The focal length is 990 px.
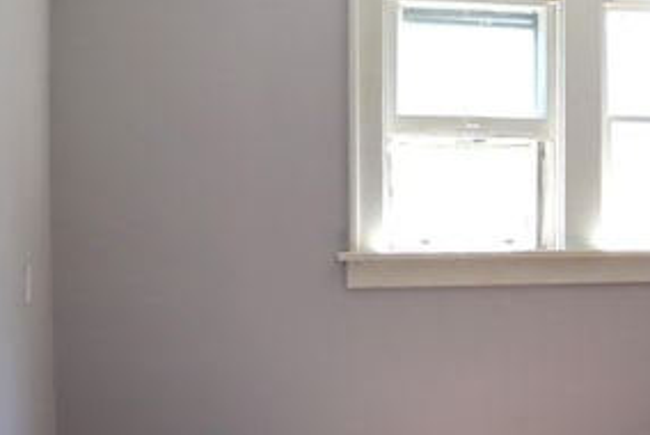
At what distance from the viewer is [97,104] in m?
3.41

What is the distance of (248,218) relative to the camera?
342 cm

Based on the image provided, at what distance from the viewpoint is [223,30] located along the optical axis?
3.43 metres

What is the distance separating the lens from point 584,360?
136 inches

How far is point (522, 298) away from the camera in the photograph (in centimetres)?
344

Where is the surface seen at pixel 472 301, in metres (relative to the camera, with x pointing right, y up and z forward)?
(0.52, -0.29, 3.43)

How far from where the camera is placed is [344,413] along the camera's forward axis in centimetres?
340

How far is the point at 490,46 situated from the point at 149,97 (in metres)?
1.18

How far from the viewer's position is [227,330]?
11.1 feet

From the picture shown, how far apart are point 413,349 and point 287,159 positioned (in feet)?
2.56

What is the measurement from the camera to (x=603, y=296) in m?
3.46

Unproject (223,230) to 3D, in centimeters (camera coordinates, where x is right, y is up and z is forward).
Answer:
(-33, -5, 341)

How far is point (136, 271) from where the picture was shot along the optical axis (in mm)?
3393

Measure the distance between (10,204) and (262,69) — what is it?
1.05 meters

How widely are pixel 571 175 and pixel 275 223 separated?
105 cm

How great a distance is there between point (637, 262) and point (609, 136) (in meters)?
0.47

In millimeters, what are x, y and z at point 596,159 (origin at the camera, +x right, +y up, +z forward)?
(965, 210, 3473)

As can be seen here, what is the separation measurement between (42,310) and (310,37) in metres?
1.24
